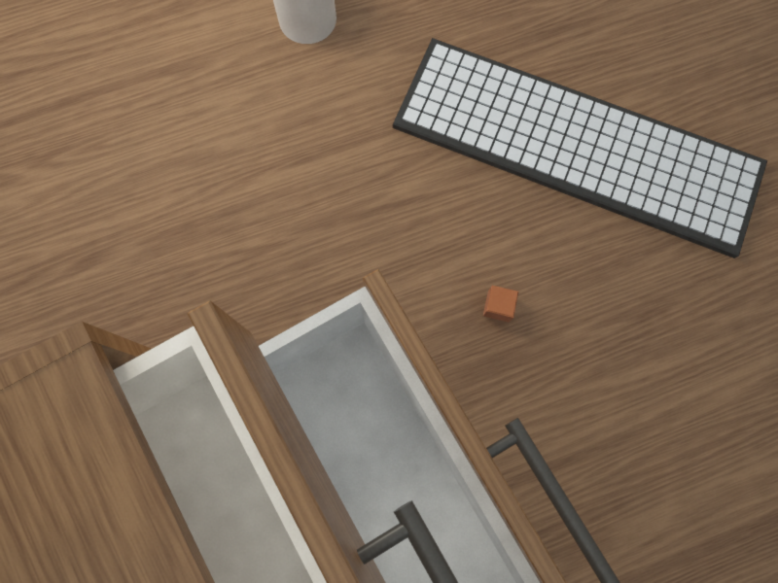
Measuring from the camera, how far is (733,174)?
742 millimetres

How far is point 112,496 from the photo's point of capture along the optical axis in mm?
259

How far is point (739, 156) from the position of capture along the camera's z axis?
74.7 cm

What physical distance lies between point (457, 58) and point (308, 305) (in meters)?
0.358

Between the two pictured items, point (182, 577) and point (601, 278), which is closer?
point (182, 577)

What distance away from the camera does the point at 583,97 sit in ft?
2.511

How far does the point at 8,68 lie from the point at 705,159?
2.852ft

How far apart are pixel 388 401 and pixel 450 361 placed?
0.797 ft

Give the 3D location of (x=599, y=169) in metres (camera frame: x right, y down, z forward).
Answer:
(0.250, -0.145, 0.743)

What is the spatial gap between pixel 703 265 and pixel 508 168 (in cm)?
25.5

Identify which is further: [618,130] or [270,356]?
[618,130]

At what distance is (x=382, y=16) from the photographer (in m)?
0.811

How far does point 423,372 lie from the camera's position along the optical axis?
0.389m

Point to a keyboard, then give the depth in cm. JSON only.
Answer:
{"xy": [583, 147], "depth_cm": 75.0}

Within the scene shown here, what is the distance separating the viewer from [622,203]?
2.417 feet

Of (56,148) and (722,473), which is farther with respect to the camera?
(56,148)

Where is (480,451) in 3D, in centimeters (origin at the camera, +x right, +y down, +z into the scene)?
(5.5, 9.7, 37.8)

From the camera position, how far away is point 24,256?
0.735m
